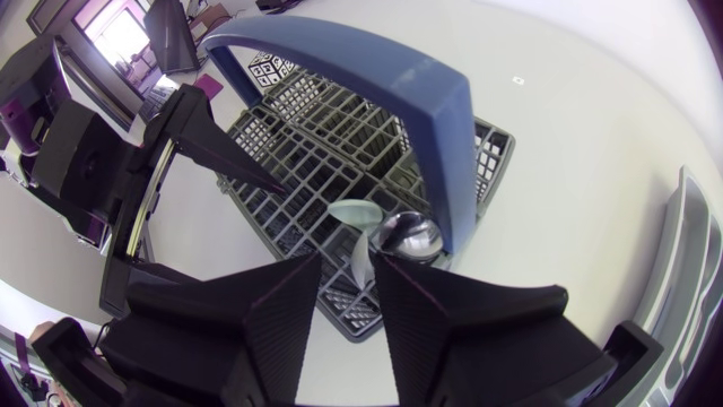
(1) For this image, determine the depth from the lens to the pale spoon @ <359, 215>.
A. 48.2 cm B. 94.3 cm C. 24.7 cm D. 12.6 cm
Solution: D
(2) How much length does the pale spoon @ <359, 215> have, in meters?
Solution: 0.026 m.
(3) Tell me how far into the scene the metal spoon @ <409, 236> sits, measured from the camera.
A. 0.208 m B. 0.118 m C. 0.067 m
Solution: B
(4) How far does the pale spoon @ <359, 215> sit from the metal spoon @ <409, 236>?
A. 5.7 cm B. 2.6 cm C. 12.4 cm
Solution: B
